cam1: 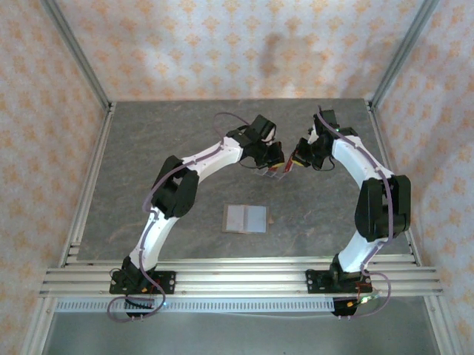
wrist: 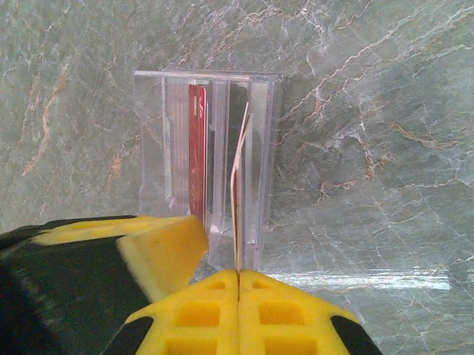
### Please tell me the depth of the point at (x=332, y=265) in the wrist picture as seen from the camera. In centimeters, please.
19.2 cm

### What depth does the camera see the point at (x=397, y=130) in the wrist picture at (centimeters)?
15.3 cm

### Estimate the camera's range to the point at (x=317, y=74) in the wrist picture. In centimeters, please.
16.5 cm

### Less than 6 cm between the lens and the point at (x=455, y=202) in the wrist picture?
no

